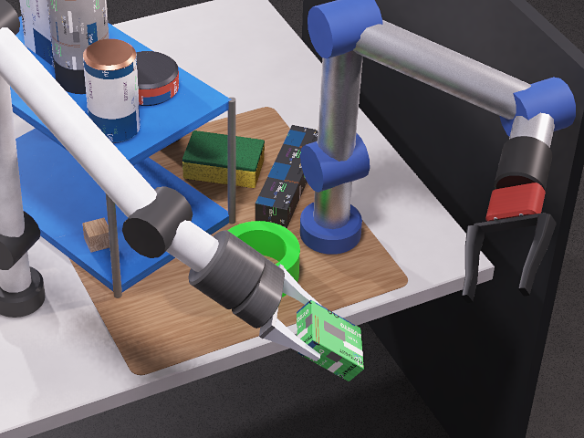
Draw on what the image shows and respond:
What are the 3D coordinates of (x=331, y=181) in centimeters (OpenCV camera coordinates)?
(5.4, -5.1, 189.8)

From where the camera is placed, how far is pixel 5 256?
1.806 m

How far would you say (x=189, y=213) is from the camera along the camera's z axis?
1585 mm

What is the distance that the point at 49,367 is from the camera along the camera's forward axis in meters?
1.817

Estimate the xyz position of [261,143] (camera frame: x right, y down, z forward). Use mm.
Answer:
(-46, -113, 2109)

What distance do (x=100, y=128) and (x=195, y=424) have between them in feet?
2.889

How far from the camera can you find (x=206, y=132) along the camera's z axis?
6.973 feet

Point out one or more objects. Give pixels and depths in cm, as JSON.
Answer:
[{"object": "can", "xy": [156, 78], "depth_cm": 186.2}]

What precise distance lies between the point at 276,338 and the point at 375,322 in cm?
111.0

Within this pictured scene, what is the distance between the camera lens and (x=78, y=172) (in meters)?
2.084

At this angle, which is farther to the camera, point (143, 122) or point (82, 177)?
point (82, 177)

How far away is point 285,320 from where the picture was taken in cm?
188.9

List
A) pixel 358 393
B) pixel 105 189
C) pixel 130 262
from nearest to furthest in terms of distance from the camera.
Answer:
pixel 105 189 → pixel 130 262 → pixel 358 393

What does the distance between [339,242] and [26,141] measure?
0.520 meters

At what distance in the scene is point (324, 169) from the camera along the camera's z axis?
1.885 m

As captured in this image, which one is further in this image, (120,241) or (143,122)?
(120,241)

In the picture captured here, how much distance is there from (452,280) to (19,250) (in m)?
0.594

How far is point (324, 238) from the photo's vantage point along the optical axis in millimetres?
1966
